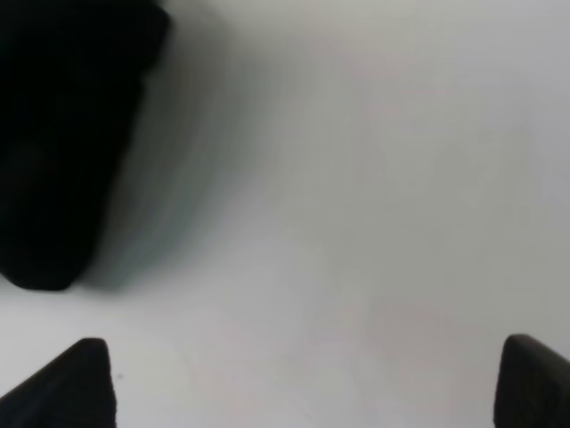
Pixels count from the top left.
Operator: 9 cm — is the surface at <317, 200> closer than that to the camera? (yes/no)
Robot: no
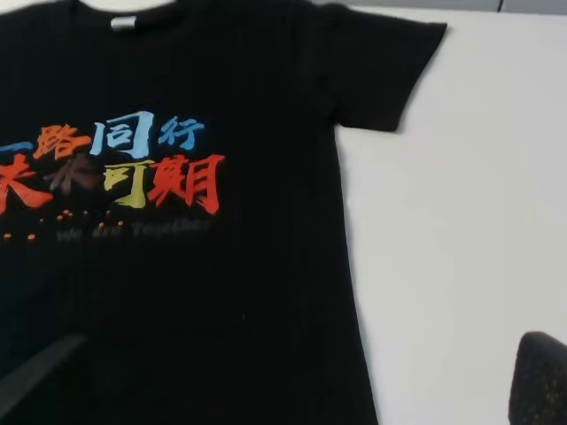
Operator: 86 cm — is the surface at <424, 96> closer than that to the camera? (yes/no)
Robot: yes
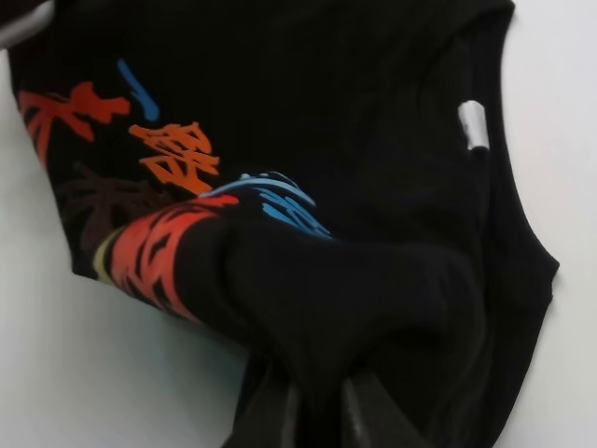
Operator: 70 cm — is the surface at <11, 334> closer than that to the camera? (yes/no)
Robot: yes
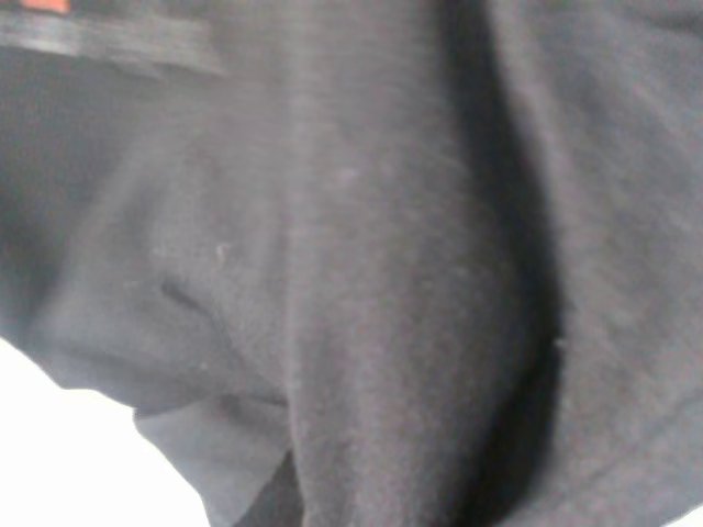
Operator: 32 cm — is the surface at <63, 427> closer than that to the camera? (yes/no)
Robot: yes
